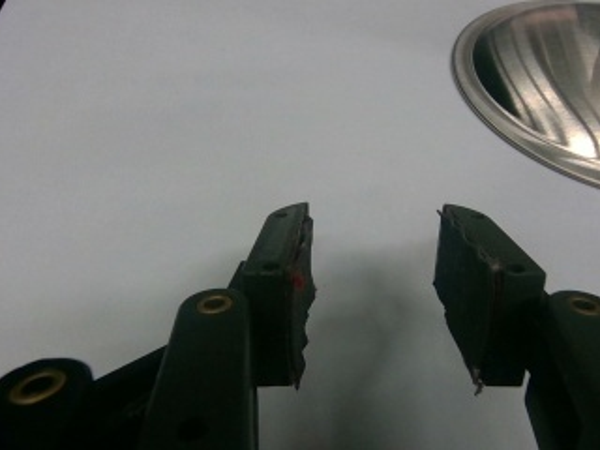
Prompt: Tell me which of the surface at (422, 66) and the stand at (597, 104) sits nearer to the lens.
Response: the stand at (597, 104)

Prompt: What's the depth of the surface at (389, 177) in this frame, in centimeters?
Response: 14.4cm

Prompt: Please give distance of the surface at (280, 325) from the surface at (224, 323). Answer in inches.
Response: 0.4in

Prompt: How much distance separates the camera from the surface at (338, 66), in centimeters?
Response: 18.5cm

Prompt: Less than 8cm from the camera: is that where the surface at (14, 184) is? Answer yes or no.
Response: no

